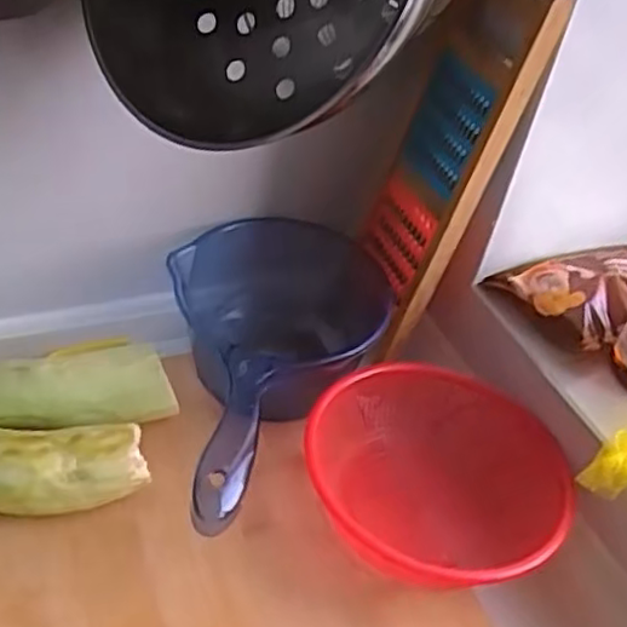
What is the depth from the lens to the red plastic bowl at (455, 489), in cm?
54.9
